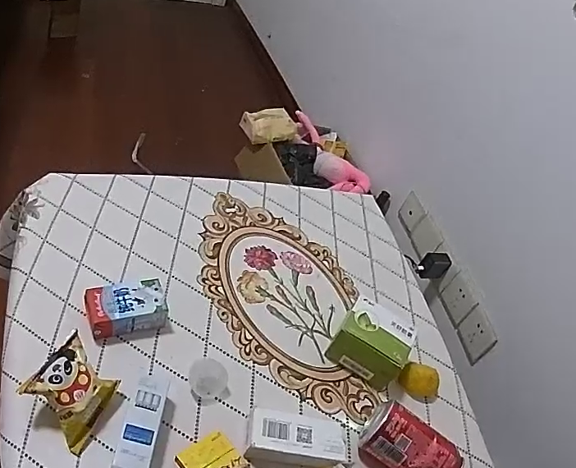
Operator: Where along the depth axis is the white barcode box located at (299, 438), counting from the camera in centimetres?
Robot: 46.3 cm.
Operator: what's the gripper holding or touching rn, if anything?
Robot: nothing, no gripper visible
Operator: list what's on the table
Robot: A red and blue carton, a snack bag with a cartoon panda, a white and blue box, a small translucent cup-like item, a yellow box, a white box with a barcode, a green and white box, a yellow lemon-like fruit and a red can.
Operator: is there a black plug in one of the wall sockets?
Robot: Yes, a black adapter is plugged into the row of sockets on the right wall.
